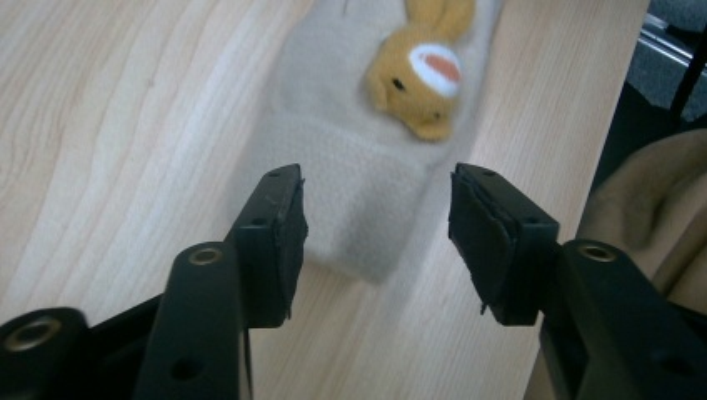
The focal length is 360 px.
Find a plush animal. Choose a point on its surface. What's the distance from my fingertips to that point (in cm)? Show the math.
Where the fingertips would meet: pixel (369, 184), depth ≈ 10.8 cm
Plush animal: pixel (414, 75), depth ≈ 13.7 cm
Ahead = object depth − fingertip depth = 13.7 − 10.8 = 2.9 cm
Right of the fingertips ≈ 1.8 cm
Down from the fingertips ≈ -4.3 cm
Distance = √(ahead² + right² + down²) = √(2.9² + 1.8² + (-4.3)²) = 5.5 cm
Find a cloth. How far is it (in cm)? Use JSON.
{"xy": [374, 170], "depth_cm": 14.9}
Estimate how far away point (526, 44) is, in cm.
20.8
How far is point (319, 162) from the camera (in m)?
0.152
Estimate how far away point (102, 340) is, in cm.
6.6
